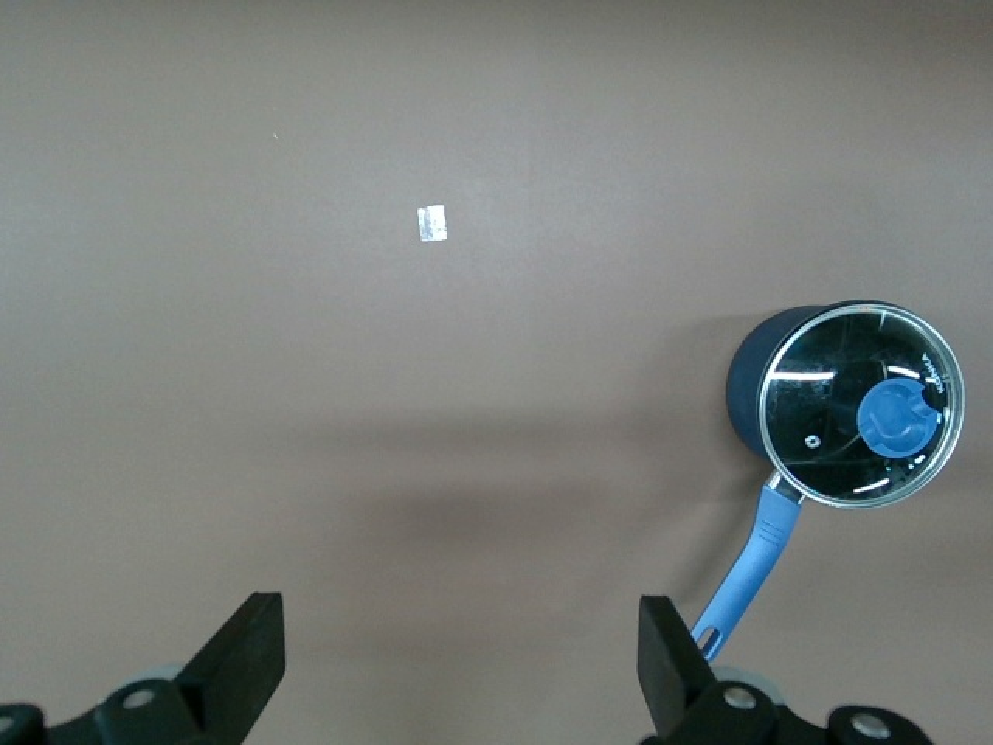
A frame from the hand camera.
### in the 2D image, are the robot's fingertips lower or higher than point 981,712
In the 2D image, the robot's fingertips appear higher than point 981,712.

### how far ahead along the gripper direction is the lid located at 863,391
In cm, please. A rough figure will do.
The axial distance from the jaws to the lid located at 863,391 is 31 cm.

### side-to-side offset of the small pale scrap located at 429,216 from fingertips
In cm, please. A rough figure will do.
Seen from the wrist camera, the small pale scrap located at 429,216 is offset from the fingertips by 6 cm to the left.

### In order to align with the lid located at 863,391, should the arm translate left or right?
With the gripper as reference, the lid located at 863,391 sits to the right.

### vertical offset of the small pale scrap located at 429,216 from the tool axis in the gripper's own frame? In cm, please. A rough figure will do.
For the arm to point straight at the small pale scrap located at 429,216, its up/down shift in the gripper's own frame is 18 cm up.

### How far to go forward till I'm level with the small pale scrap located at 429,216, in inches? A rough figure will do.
In the gripper's forward direction, the gap from the tips to the small pale scrap located at 429,216 measures 16 in.

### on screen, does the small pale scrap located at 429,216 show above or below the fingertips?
The small pale scrap located at 429,216 appears above the fingertips in the camera image.

